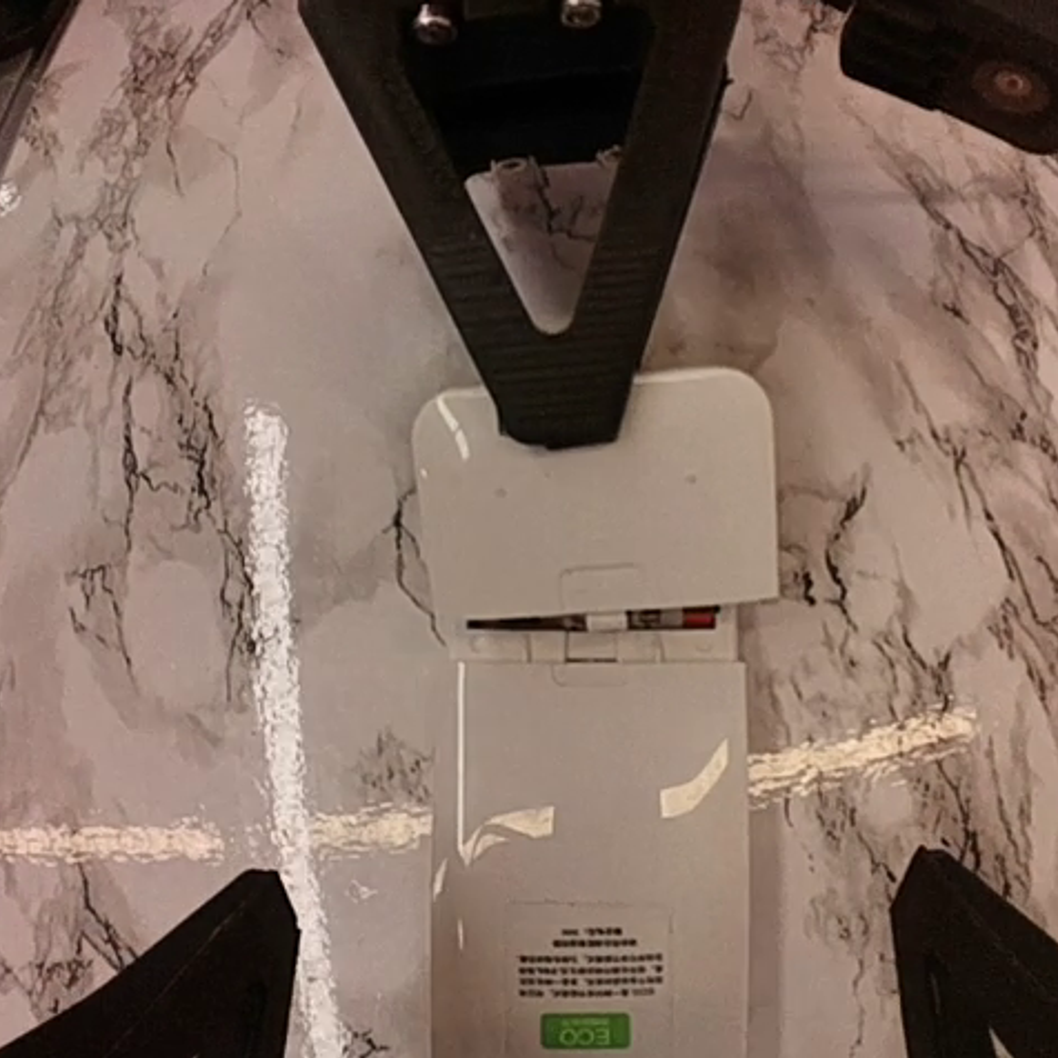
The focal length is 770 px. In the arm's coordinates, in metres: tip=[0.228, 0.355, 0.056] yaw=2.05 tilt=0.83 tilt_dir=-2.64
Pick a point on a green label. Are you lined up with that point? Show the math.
Green label: pixel (565, 1032)
Going straight down, the gripper lands at: (597, 892)
Offset right in the picture: about -0.005 m
Offset up in the picture: about -0.025 m
Picture right, in the arm's axes = (cos(yaw), sin(yaw)) = (cos(2.05), sin(2.05)) = (-0.461, 0.887)
Picture up, in the arm's axes = (-sin(yaw), cos(yaw)) = (-0.887, -0.461)
Move = offset right * picture right + offset up * picture up = -0.005 * (-0.461, 0.887) + (-0.025) * (-0.887, -0.461) = (0.024, 0.007) m
Goal = tip + move = (0.228, 0.355) + (0.024, 0.007) = (0.252, 0.362) m
Distance to move = sqrt(0.024^2 + 0.007^2) = 0.025 m
Lined up (within 0.02 m)? 0.025 >= 0.02, so no
